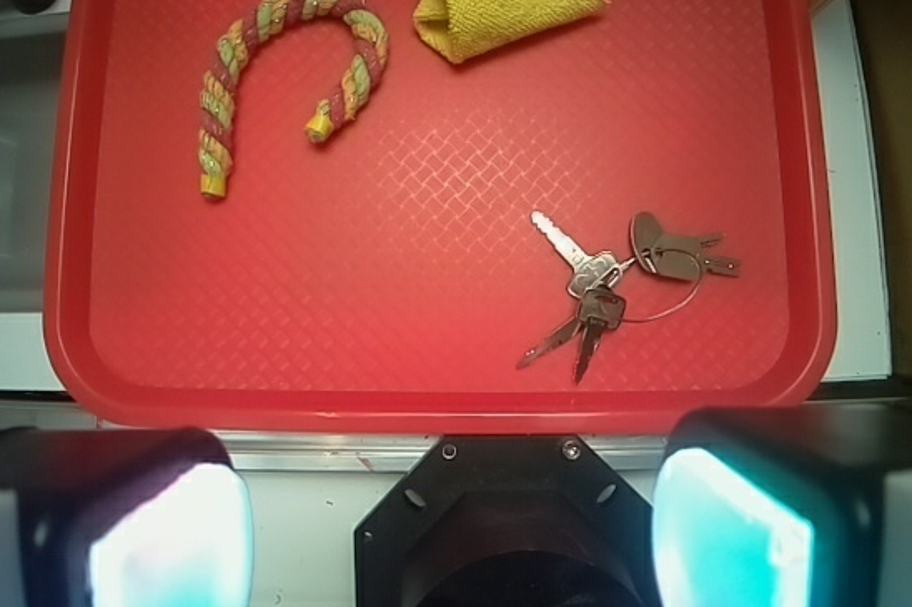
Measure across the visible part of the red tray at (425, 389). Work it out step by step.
True span ≈ 40.8 cm
Opposite edges: (55, 155), (822, 155)
Span in pixels = 822 - 55 = 767 px
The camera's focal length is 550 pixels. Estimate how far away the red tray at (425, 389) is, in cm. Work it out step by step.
Distance = focal length * true span / span in pixels = 550 * 40.8 / 767 = 29.3 cm
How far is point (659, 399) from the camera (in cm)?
27.3
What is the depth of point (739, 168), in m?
0.290
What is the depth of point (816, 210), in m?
0.272
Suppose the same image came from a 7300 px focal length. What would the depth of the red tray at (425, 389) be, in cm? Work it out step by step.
Distance = focal length * true span / span in pixels = 7300 * 40.8 / 767 = 388.3 cm
